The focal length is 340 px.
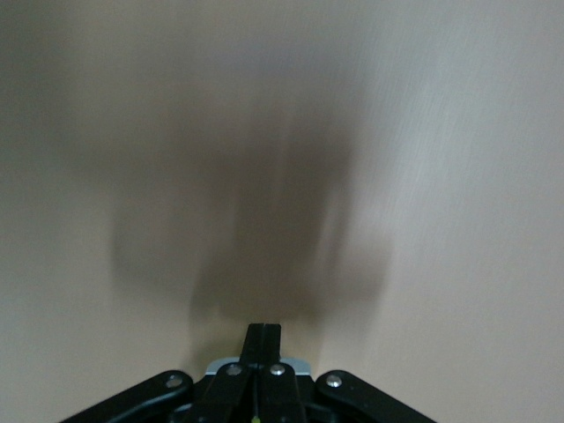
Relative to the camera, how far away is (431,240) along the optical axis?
0.135 metres

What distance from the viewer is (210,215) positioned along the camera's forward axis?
5.64 inches

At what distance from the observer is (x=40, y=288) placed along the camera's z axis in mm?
164

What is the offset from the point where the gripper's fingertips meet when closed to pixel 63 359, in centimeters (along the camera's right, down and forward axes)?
(-10.3, 1.2, 0.9)

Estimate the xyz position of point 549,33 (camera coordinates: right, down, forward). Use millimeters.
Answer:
(88, -60, 113)

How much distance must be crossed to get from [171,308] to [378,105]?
0.411ft

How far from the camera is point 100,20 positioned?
12.9cm

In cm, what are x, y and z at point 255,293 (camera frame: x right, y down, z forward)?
(-1.3, 3.4, 15.1)

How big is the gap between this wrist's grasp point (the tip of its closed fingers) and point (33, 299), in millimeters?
115

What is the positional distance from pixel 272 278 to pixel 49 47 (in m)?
0.129

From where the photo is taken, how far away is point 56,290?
16.3cm

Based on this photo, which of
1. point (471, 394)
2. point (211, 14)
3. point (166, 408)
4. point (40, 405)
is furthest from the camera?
point (40, 405)

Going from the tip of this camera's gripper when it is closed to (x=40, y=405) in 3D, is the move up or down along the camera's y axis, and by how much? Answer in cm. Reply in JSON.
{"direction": "down", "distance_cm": 4.0}

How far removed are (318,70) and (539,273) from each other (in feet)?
0.383

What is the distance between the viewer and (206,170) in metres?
0.138

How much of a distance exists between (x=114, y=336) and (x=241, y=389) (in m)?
0.092

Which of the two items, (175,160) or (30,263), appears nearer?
(175,160)

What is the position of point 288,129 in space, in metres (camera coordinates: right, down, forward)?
(0.001, -0.032, 0.130)

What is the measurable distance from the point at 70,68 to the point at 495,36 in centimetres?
15.8

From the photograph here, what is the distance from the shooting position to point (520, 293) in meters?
0.139

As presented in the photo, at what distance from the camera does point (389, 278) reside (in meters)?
0.142

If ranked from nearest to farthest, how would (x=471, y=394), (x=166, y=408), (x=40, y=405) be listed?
(x=166, y=408)
(x=471, y=394)
(x=40, y=405)

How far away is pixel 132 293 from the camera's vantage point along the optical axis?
0.159 m

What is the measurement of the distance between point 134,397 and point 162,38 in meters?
0.124

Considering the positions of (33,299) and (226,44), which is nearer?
(226,44)

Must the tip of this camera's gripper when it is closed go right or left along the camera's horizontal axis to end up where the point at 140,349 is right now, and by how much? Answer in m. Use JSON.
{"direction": "left", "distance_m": 0.060}

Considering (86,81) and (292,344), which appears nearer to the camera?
(86,81)
